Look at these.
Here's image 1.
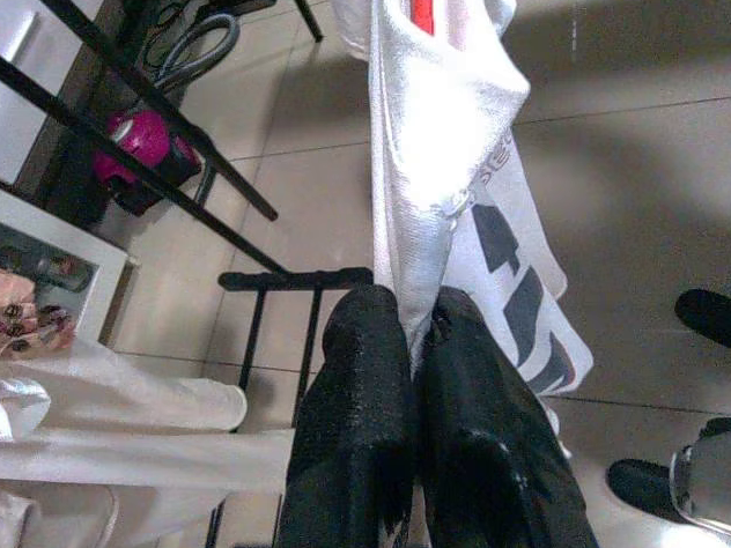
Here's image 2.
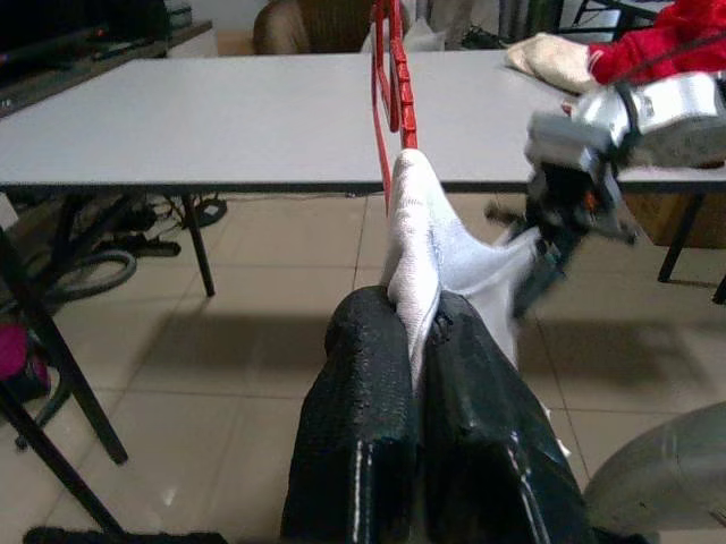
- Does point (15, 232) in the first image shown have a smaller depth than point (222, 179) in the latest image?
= no
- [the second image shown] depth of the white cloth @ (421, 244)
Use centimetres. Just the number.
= 8.7
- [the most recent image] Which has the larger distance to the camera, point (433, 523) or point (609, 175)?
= point (609, 175)
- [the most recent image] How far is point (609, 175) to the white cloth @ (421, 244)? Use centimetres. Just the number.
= 30.1
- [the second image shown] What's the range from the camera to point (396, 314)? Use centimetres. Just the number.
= 7.5
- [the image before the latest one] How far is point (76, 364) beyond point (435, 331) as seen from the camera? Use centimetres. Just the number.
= 39.0
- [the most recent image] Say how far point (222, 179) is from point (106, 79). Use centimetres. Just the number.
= 62.2
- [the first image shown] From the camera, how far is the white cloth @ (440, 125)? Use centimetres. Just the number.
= 7.4
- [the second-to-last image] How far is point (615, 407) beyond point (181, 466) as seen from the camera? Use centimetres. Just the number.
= 14.0
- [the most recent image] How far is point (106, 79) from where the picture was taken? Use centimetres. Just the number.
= 95.5
